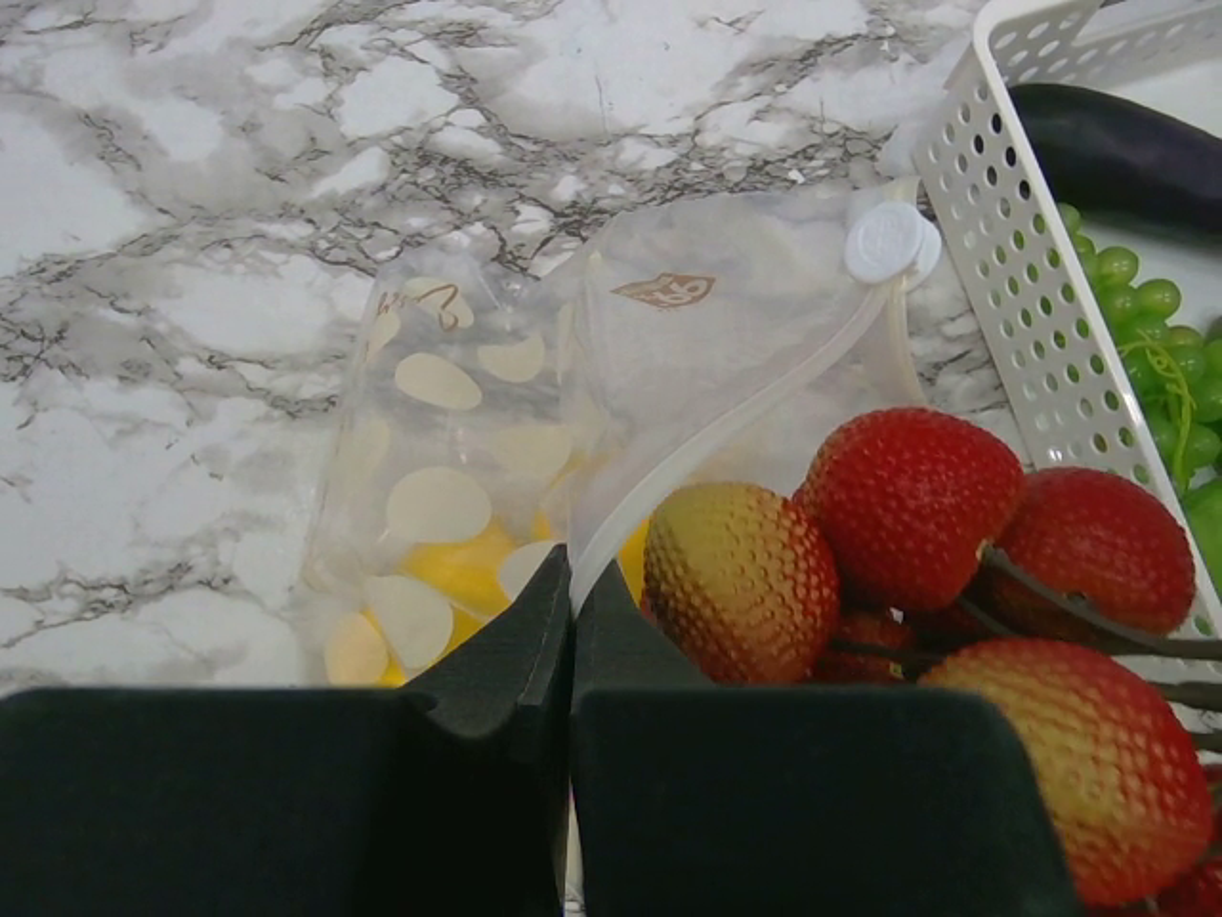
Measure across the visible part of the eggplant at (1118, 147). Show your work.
Physical size ≈ 4.7 cm
Endpoints: (1105, 213), (1128, 101)
Size in the image = sqrt((1128 - 1105)^2 + (213 - 101)^2) = 114 px
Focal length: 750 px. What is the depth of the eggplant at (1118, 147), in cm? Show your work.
Depth = focal length * physical size / size in the image = 750 * 4.7 / 114 = 30.9 cm
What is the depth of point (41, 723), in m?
0.032
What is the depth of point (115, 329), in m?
0.347
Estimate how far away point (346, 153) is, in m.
0.361
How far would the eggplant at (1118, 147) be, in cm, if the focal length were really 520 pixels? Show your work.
Depth = focal length * physical size / size in the image = 520 * 4.7 / 114 = 21.4 cm
